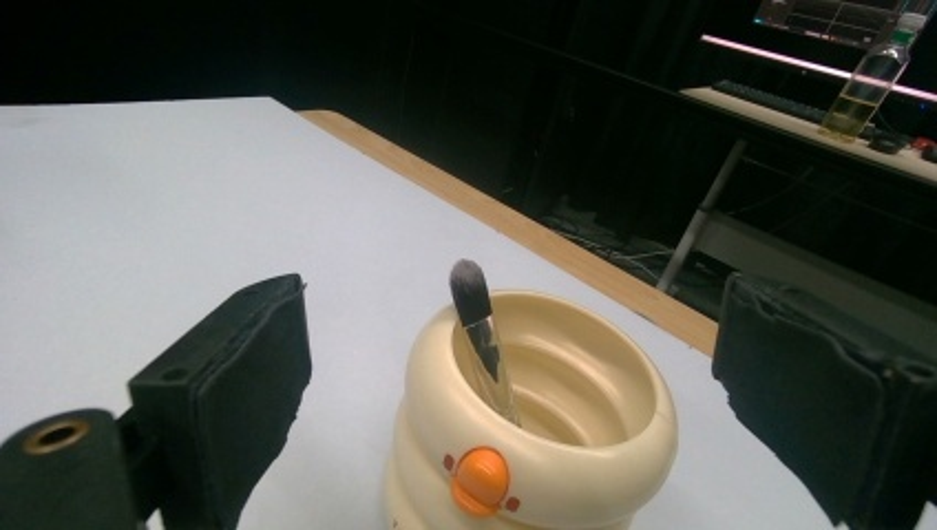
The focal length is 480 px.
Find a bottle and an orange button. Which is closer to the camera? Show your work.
Bottle: at (871, 85), depth ≈ 100.6 cm
Orange button: at (482, 478), depth ≈ 14.0 cm
Compare the depths: 14.0 < 100.6
Closer to the camera: orange button
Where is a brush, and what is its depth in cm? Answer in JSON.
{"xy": [480, 332], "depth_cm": 18.4}
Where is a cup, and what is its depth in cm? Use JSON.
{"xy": [531, 440], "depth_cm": 14.4}
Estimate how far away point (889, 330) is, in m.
1.357
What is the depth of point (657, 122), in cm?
188.2
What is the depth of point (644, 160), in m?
1.969
